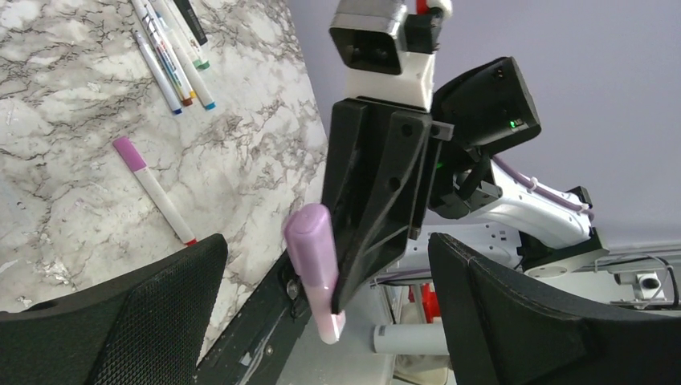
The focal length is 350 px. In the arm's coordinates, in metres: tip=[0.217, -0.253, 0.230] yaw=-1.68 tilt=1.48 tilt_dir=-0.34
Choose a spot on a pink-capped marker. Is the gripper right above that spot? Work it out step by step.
Pink-capped marker: at (133, 160)
Where the gripper would land: (307, 242)
Gap right in the picture ≈ 0.046 m (measured in the arm's xy plane; from this camera angle, the point appears left of the landing spot)
Gap up in the picture ≈ 0.117 m
Picture right, in the arm's axes = (cos(yaw), sin(yaw)) = (cos(-1.68), sin(-1.68)) = (-0.109, -0.994)
Picture up, in the arm's axes = (-sin(yaw), cos(yaw)) = (0.994, -0.109)
Move = gap right × picture right + gap up × picture up = 0.046 × (-0.109, -0.994) + 0.117 × (0.994, -0.109) = (0.111, -0.058) m
Goal = tip + move = (0.217, -0.253) + (0.111, -0.058) = (0.328, -0.311) m
Distance to move = √(0.111² + (-0.058)²) = 0.125 m
Lined up (within 0.02 m)? 0.125 ≥ 0.02, so no
